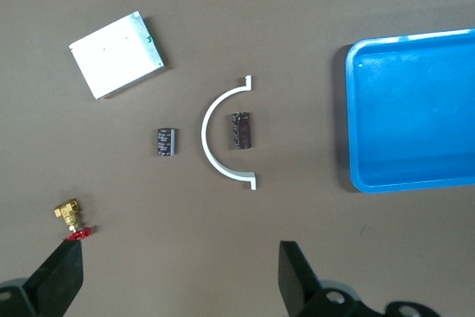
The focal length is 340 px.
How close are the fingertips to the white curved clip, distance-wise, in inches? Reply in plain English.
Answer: My estimate: 17.1 in.
